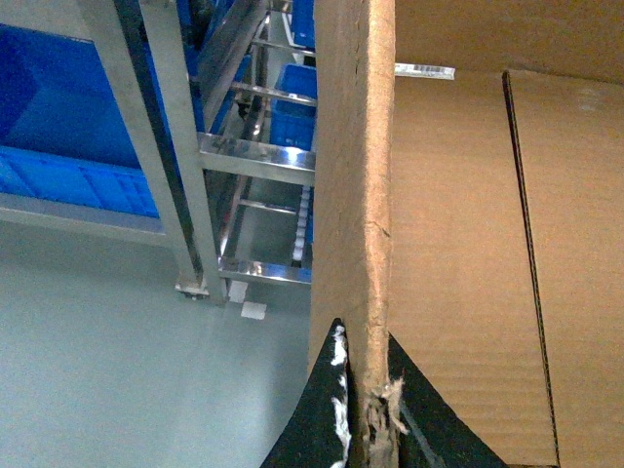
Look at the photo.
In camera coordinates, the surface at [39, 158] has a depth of 693 millimeters.
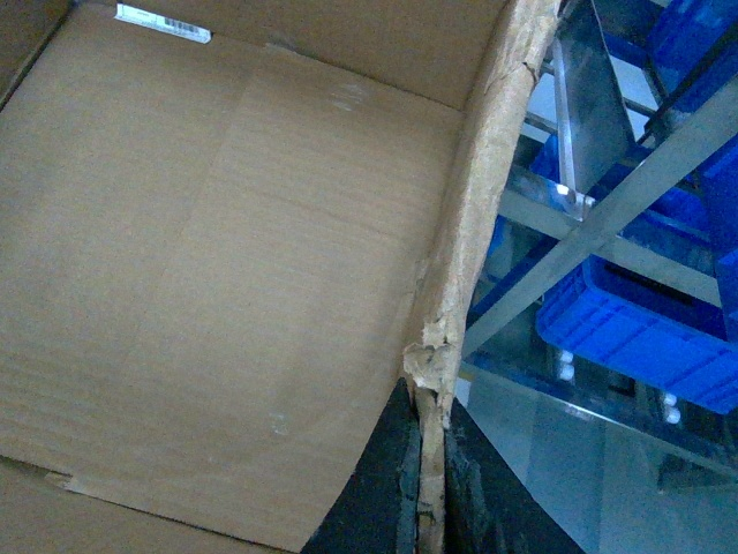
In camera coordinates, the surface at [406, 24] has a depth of 274 millimeters.
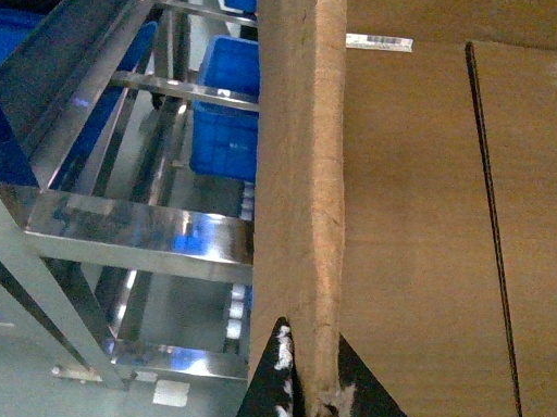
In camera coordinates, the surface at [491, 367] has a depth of 252 millimeters.
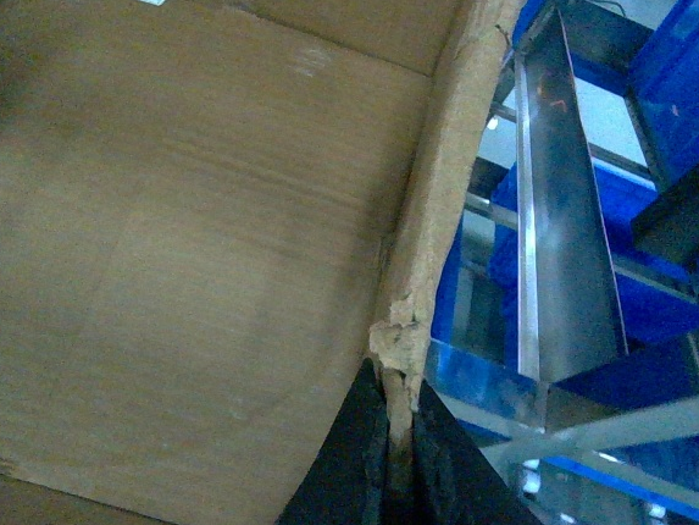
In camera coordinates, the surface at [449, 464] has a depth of 71 millimeters.
